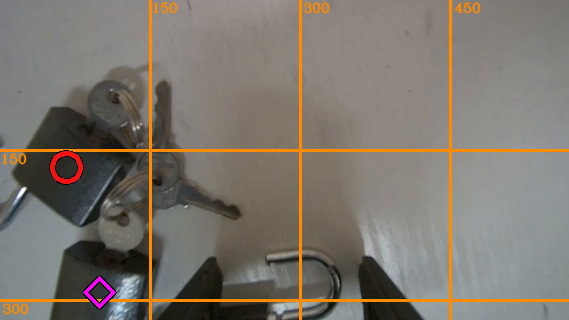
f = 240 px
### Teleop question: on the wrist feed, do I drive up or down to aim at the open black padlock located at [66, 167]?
up

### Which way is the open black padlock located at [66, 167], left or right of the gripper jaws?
left

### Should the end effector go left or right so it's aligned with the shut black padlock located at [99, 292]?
left

